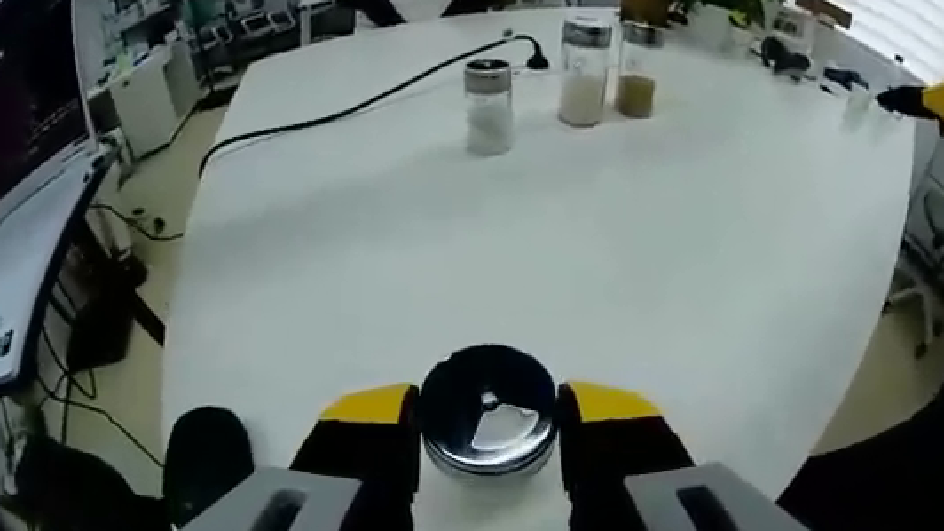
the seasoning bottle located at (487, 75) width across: 4 cm
